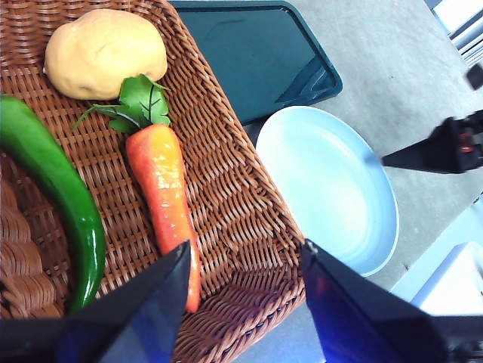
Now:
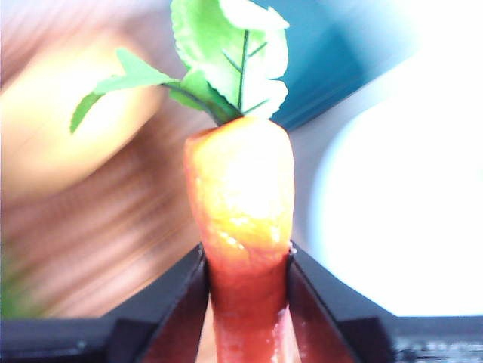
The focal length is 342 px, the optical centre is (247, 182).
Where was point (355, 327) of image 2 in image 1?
on the gripper
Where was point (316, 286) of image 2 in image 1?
on the gripper
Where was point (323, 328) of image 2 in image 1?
on the gripper
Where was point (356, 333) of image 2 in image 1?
on the gripper
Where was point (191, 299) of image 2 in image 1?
on the gripper
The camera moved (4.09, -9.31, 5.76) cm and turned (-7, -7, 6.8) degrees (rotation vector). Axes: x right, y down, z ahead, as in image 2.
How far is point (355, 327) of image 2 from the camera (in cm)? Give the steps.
In image 1: it moves with the camera, so can't triangulate
Depth ≈ 6.8 cm
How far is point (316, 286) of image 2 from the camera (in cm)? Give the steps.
In image 1: it moves with the camera, so can't triangulate
Depth ≈ 9.3 cm
